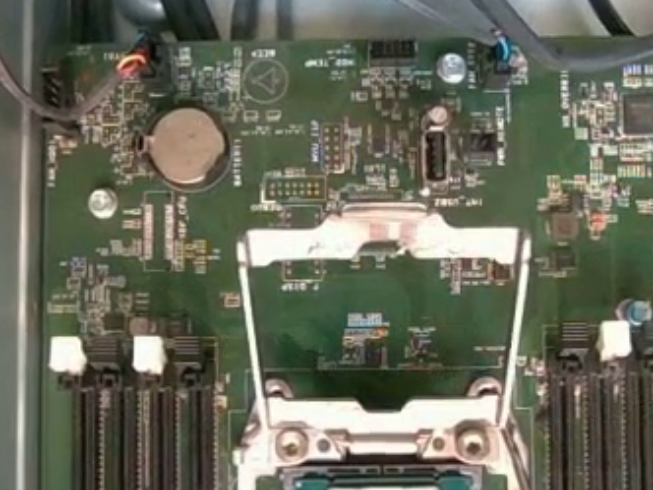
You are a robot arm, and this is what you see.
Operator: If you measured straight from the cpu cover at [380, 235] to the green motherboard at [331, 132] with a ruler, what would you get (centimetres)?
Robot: about 3.2 centimeters
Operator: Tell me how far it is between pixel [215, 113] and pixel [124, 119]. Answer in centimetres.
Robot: about 2.5 centimeters
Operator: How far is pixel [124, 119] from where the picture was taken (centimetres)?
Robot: about 21.6 centimeters
